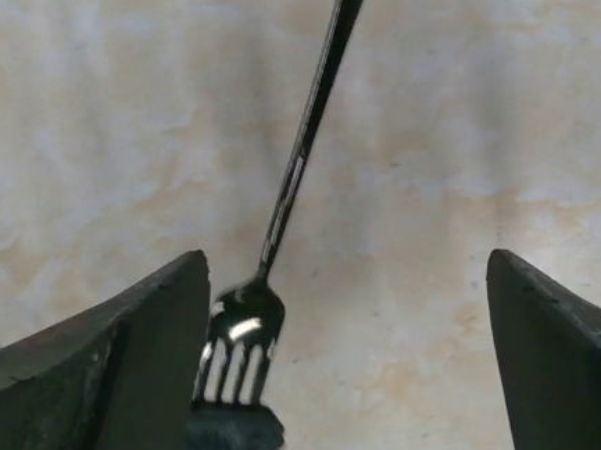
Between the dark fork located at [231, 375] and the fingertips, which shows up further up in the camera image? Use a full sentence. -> The fingertips are further up in the camera image.
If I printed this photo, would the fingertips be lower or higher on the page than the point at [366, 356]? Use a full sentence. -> The fingertips are higher in the photo.
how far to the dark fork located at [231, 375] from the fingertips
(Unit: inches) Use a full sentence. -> The dark fork located at [231, 375] is located 3 in from the end effector's fingertips.
